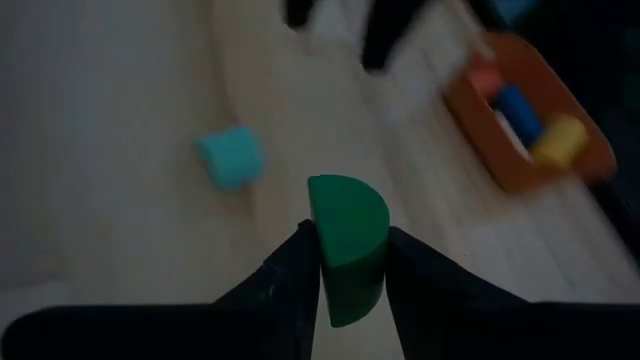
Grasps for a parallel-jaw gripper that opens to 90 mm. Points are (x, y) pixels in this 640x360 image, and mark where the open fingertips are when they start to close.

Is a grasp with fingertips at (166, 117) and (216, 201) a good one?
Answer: No

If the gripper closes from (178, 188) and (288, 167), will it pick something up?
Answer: Yes

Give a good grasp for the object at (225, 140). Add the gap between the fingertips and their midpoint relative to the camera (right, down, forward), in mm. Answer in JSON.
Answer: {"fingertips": [[189, 176], [266, 148]], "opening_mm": 53, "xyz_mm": [-58, -13, 203]}

